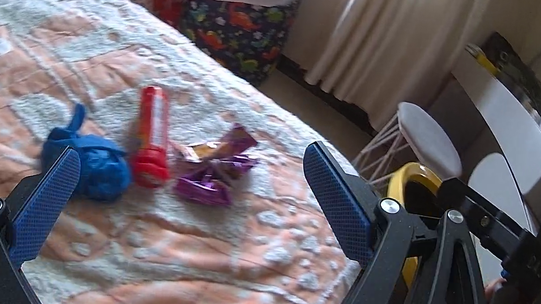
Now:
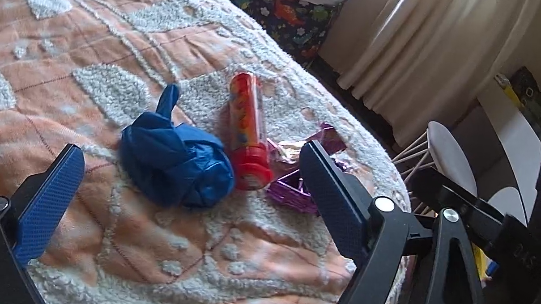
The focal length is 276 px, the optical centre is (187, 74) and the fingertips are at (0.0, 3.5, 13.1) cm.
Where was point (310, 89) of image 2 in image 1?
[233, 92]
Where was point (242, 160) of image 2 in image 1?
[138, 161]
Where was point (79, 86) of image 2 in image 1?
[13, 113]
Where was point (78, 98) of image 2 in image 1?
[13, 122]
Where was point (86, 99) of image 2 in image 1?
[18, 122]
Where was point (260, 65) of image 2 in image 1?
[175, 78]
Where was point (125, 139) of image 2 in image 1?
[43, 150]
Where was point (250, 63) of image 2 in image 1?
[165, 77]
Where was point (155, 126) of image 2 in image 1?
[60, 138]
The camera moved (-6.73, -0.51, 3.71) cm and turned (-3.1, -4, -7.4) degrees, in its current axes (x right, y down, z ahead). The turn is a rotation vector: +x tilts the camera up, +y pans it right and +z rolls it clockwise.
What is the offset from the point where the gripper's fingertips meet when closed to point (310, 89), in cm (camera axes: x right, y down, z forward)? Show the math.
In image 1: (233, 92)
Lens distortion: too large to triangulate
Depth by eye ≈ 30.8 cm
Right of the camera ≈ 14.7 cm
Down from the camera ≈ 1.8 cm
From the fingertips = (right, down, depth) - fingertips = (14.7, 1.8, 30.8) - (0.0, 3.5, 13.1) = (14.7, -1.7, 17.7) cm
Would closing now pinch that exact spot? no
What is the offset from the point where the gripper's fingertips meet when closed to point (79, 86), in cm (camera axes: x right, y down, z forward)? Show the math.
In image 1: (13, 113)
Lens distortion: too large to triangulate
Depth by eye ≈ 18.6 cm
Right of the camera ≈ -7.7 cm
Down from the camera ≈ 0.9 cm
From the fingertips = (right, down, depth) - fingertips = (-7.7, 0.9, 18.6) - (0.0, 3.5, 13.1) = (-7.7, -2.6, 5.5) cm
Would closing now pinch that exact spot? no
